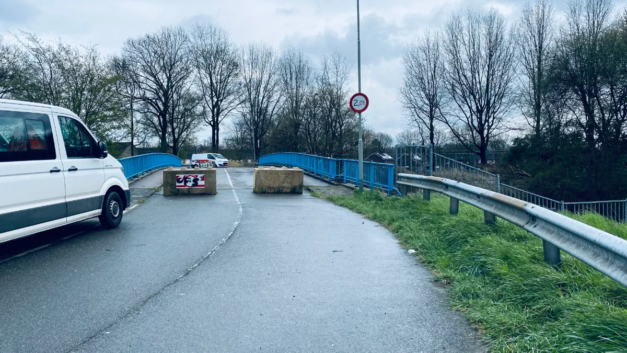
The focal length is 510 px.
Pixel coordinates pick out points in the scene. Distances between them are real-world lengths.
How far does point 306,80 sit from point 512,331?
4869 cm

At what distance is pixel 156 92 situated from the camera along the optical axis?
160 feet

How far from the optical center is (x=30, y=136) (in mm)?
7215

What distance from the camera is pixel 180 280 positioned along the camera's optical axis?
5.72m

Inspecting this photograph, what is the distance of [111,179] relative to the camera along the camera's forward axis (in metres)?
9.36

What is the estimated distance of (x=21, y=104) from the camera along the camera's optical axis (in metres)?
7.15

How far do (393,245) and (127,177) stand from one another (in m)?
15.1

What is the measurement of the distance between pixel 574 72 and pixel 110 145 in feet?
75.8

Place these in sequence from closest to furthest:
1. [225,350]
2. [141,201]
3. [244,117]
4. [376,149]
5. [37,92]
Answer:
[225,350], [141,201], [37,92], [376,149], [244,117]

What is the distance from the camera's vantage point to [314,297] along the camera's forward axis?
16.7 feet

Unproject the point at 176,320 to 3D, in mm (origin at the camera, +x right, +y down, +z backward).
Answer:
(-1178, 1239, -4387)

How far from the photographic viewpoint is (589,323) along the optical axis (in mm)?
3584

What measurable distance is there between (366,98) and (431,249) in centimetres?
930

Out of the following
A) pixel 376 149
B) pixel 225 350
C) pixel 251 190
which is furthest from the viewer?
pixel 376 149

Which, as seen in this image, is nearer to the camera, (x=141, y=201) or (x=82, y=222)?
(x=82, y=222)

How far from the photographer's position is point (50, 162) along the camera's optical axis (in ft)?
24.7

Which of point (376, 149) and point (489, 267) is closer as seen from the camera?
point (489, 267)

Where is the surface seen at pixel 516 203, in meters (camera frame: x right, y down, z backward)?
(2.46, 0.33, -6.16)

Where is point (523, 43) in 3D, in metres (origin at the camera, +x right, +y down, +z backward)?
(15.54, -9.87, -37.69)

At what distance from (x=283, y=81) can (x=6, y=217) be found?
48256mm

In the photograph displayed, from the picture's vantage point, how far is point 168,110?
51125 millimetres

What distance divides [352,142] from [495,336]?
36.4m

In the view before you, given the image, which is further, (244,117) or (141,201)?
(244,117)
